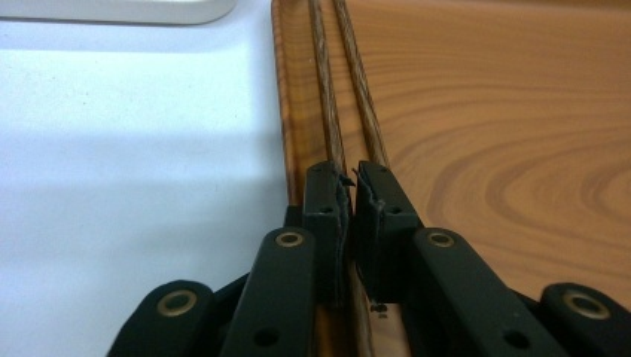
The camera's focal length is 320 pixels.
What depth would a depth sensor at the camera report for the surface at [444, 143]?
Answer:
135 millimetres
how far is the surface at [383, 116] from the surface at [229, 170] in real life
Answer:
66 millimetres
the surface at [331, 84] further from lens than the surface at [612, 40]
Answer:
no
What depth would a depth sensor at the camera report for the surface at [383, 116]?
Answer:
136 millimetres
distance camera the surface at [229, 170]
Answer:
119 millimetres
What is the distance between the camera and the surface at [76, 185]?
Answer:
108 millimetres
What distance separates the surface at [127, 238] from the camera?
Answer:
104 millimetres
